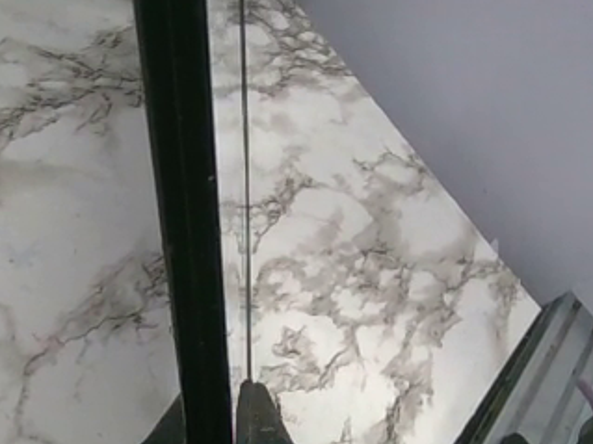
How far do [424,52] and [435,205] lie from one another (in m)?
0.140

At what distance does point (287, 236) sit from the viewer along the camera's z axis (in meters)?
0.497

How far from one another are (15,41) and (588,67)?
437mm

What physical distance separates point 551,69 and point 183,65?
23.99 inches

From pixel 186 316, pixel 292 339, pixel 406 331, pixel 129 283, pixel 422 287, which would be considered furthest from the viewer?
pixel 422 287

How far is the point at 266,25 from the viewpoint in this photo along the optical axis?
0.631 m

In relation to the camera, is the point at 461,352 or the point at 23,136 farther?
the point at 461,352

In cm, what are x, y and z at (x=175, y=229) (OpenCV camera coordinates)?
(-1.3, 0.1, 7.8)

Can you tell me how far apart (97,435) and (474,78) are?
469 mm

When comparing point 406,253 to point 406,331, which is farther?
point 406,253

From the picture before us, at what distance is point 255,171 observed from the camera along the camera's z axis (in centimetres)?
51.4

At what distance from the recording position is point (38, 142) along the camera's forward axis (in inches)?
16.12

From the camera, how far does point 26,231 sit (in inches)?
14.65

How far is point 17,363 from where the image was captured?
0.328m

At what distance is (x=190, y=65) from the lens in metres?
0.069

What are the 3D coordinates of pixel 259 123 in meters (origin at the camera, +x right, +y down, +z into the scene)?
(-0.028, -0.071, 0.548)

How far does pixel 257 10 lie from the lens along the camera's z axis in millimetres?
632

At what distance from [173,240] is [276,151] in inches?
18.35

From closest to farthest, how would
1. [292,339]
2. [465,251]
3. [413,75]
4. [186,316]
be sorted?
[186,316] < [292,339] < [465,251] < [413,75]

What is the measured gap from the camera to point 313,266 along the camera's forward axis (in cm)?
49.6

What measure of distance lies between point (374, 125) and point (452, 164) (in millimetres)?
94

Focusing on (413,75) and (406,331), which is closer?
(406,331)

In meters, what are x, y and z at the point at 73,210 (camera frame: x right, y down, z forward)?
(-0.123, -0.006, 0.397)
